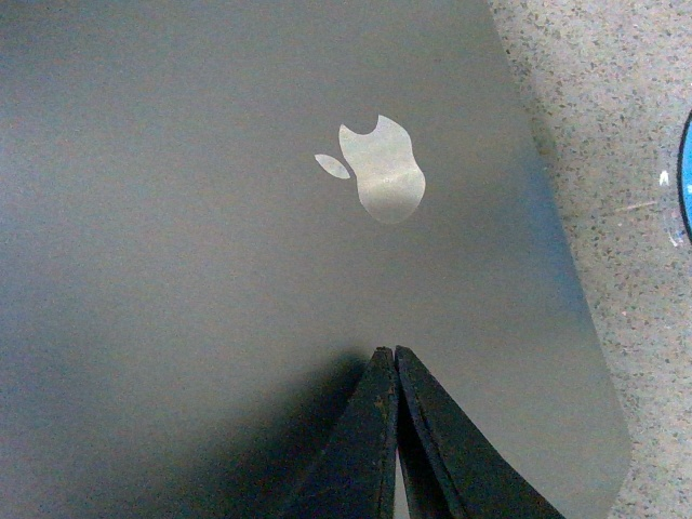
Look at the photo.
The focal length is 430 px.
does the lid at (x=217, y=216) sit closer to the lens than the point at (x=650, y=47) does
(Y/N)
Y.
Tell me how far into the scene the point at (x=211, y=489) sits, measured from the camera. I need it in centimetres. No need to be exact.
8 cm.
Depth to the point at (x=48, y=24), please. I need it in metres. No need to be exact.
0.07 m.
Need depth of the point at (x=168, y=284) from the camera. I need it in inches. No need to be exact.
3 in.
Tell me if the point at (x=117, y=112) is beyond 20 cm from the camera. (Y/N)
N.
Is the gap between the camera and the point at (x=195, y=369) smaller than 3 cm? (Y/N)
N.
